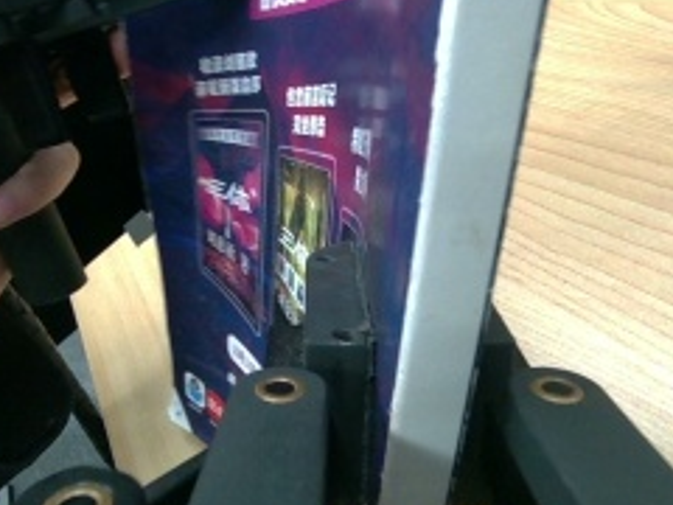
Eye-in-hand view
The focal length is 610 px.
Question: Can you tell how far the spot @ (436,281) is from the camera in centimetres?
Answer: around 6.2 centimetres

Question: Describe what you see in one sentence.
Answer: Black gripper fingers are around a flat, upright dark blue and purple object with a pale grey edge and printed Chinese text and pictures, with light wood behind it.

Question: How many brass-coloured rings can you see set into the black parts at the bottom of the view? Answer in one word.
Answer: Three

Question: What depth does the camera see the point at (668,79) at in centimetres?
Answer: around 27.8 centimetres

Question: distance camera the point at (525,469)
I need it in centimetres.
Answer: around 6.6 centimetres

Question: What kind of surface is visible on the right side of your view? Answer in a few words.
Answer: A light wood-grain surface

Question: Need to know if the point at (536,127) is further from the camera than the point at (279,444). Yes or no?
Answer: yes

